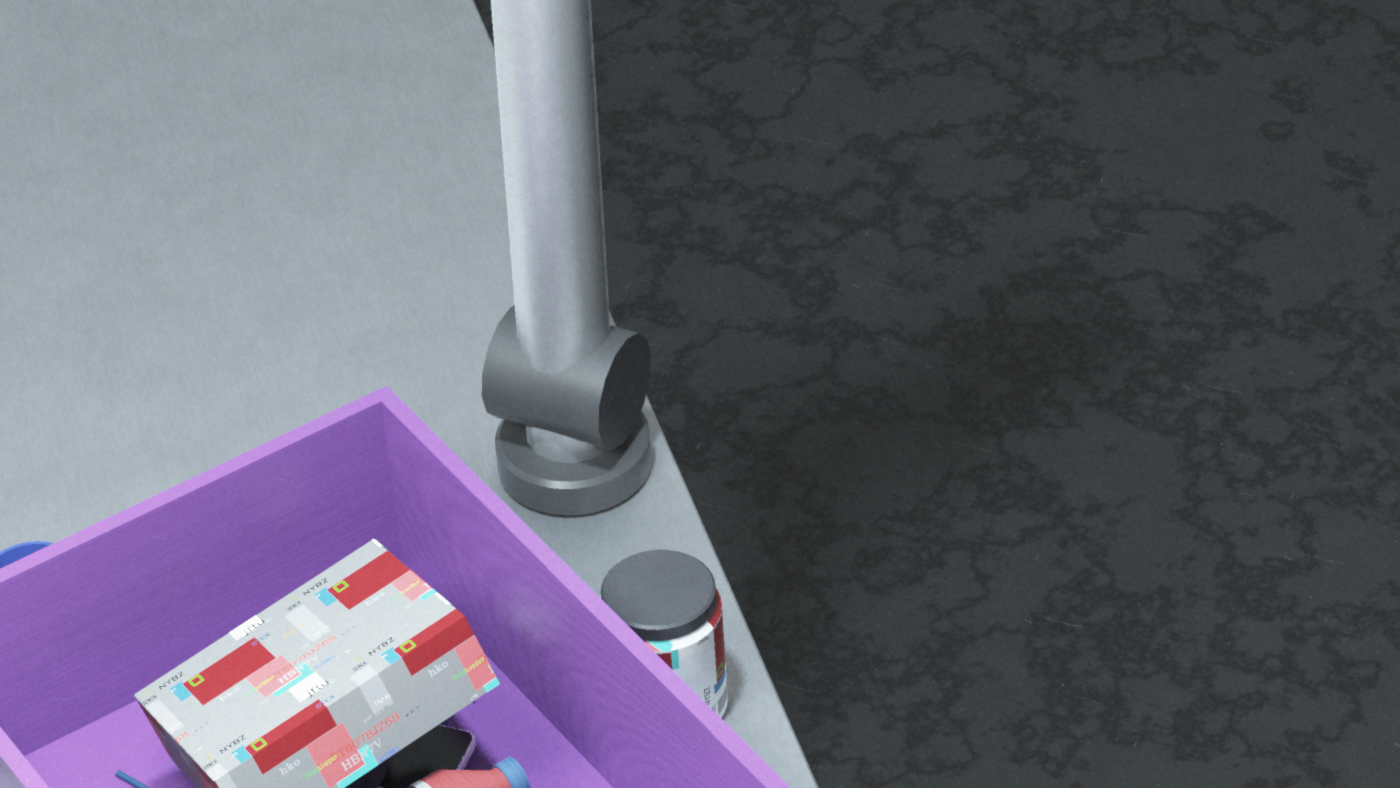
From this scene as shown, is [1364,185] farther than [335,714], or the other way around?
[1364,185]

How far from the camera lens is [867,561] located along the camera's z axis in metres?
4.32

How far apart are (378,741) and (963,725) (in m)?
1.42

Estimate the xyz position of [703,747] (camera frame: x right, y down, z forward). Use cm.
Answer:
(0.2, 23.5, 277.8)

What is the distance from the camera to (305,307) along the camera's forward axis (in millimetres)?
3373

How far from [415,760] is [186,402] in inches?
18.18

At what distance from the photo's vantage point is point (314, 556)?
306.9 cm

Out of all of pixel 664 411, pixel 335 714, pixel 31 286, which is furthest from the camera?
pixel 664 411

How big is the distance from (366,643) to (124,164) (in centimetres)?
83.3

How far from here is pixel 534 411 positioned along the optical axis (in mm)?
3123

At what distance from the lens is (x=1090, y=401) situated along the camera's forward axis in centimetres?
449.3

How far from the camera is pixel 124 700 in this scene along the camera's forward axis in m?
3.03

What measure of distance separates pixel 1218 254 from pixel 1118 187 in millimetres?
163

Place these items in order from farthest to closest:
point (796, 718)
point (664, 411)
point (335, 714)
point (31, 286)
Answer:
point (664, 411) → point (796, 718) → point (31, 286) → point (335, 714)

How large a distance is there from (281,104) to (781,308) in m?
1.16

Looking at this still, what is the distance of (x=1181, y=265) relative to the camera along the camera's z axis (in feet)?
15.28

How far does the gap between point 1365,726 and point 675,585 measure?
136.7 cm

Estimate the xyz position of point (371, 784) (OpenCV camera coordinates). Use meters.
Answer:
(-0.231, 0.274, 2.934)

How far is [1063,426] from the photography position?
446.4cm

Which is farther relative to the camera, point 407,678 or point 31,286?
point 31,286

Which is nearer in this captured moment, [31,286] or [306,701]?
[306,701]

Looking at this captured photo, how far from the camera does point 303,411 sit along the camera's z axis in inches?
129.00

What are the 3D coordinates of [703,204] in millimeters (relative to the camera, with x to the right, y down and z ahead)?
(4, -217, 4780)
